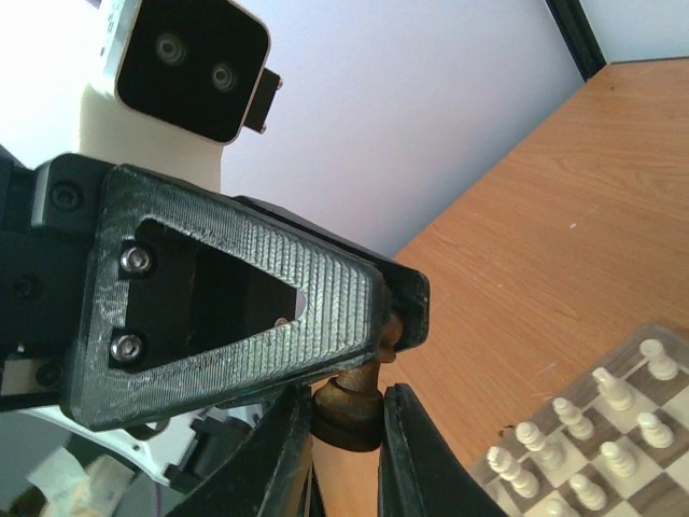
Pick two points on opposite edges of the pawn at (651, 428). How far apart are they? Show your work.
Actual size ≈ 2.9 cm
Edges: (638, 415), (669, 446)
Size in pixels = sqrt((669 - 638)^2 + (446 - 415)^2) = 44 px
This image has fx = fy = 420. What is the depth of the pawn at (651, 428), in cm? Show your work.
Distance from the camera = focal length * actual size / size in pixels = 420 * 2.9 / 44 = 27.7 cm
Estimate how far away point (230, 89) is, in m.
0.138
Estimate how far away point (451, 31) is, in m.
0.658
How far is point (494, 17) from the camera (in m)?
0.667
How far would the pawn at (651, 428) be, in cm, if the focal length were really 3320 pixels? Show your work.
Distance from the camera = focal length * actual size / size in pixels = 3320 * 2.9 / 44 = 218.8 cm
